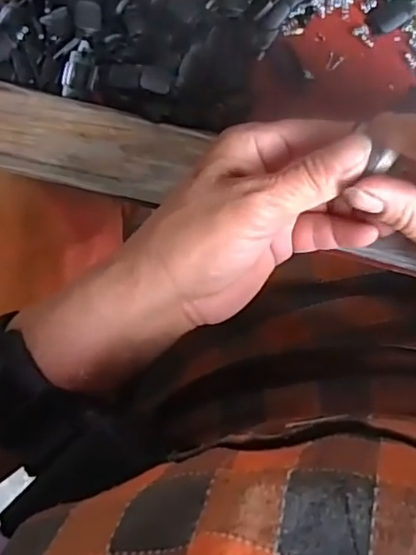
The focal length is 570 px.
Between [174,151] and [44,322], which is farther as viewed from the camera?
[174,151]

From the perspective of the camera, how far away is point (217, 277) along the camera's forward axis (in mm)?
224

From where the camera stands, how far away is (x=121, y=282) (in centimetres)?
22.4

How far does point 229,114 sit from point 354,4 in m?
0.09

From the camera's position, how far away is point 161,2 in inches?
11.11

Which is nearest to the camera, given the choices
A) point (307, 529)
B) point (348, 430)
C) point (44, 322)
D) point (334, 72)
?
point (307, 529)

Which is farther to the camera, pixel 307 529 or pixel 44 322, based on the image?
pixel 44 322

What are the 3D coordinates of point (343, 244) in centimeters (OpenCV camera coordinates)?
(5.9, -1.5, 24.4)

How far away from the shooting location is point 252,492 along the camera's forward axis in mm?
171

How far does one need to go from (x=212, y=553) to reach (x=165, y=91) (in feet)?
0.70

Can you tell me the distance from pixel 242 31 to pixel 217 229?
13.3 cm

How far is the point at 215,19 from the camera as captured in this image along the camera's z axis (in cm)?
28.2

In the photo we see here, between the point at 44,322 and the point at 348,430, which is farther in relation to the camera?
the point at 44,322

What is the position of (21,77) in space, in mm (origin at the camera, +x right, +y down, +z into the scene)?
(-102, -110, 311)

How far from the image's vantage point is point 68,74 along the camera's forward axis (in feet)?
0.98

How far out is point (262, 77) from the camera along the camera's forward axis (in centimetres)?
28.9

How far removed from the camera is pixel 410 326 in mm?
299

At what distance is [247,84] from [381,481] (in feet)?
0.67

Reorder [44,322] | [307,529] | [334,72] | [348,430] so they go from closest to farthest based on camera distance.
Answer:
1. [307,529]
2. [348,430]
3. [44,322]
4. [334,72]

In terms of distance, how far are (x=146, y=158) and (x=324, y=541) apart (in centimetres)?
19.8

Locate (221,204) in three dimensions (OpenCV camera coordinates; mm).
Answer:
(5, -28, 212)

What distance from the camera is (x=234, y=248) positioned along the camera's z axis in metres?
0.22

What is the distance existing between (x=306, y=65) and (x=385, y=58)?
0.04 meters
